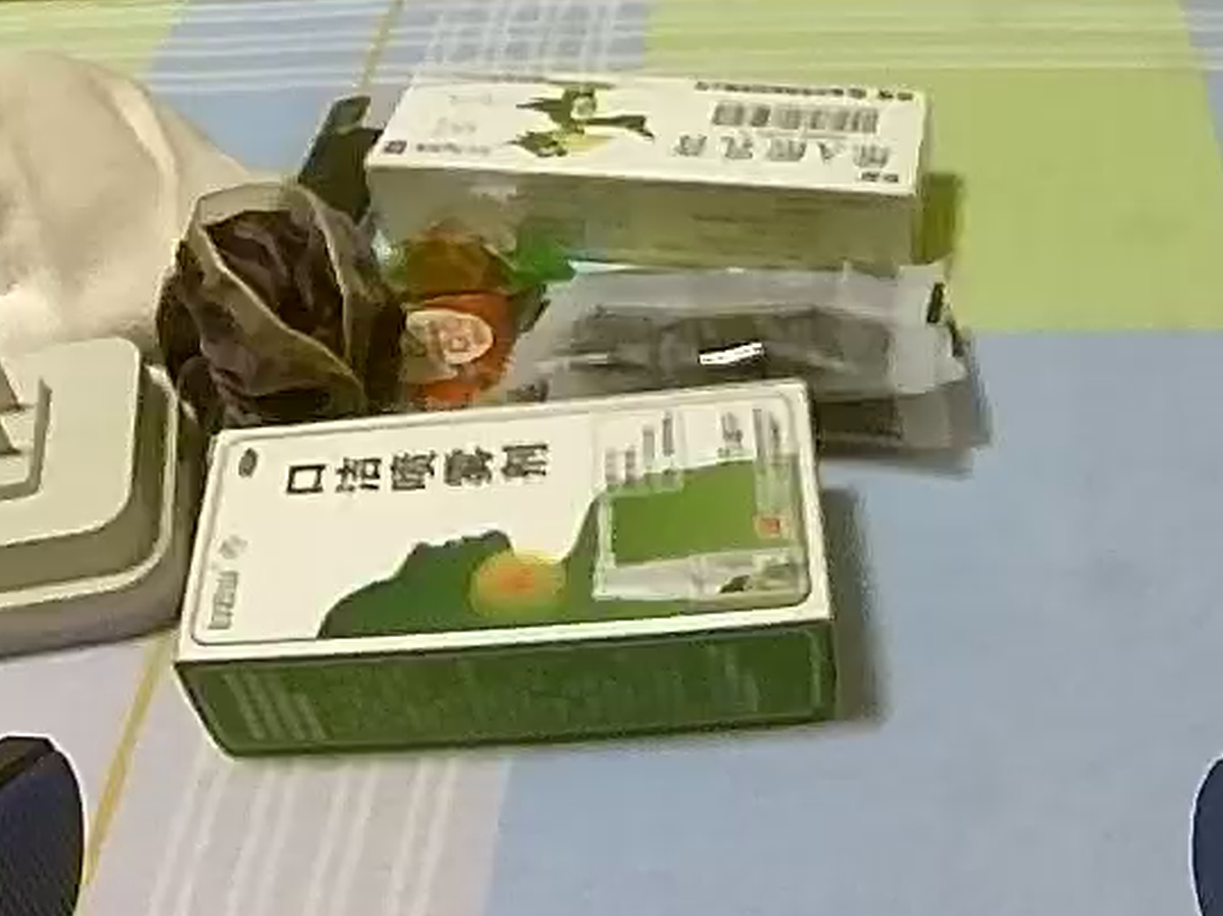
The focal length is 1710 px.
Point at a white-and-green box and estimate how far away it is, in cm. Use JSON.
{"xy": [473, 576], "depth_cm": 29.8}
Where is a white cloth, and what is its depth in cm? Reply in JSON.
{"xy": [19, 205], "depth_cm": 37.6}
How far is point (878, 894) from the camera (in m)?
0.280
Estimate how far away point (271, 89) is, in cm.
46.7
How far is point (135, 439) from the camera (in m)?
0.336
